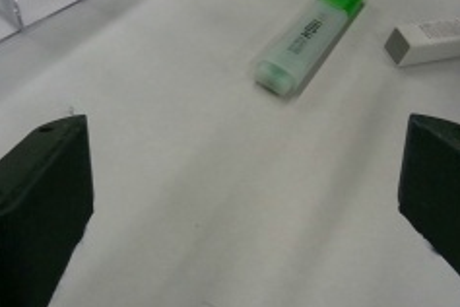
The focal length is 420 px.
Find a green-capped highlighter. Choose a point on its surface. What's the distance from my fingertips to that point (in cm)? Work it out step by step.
Where the fingertips would meet: pixel (251, 133), depth ~ 11.2 cm
Green-capped highlighter: pixel (290, 59), depth ~ 22.6 cm
Ahead = object depth - fingertip depth = 22.6 - 11.2 = 11.4 cm
Right of the fingertips ~ 3.2 cm
Down from the fingertips ~ -3.3 cm
Total distance = sqrt(ahead**2 + right**2 + down**2) = sqrt(11.4**2 + 3.2**2 + (-3.3)**2) = 12.3 cm
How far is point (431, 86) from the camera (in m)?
0.254
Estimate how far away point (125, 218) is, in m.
0.175
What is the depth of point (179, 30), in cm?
24.9
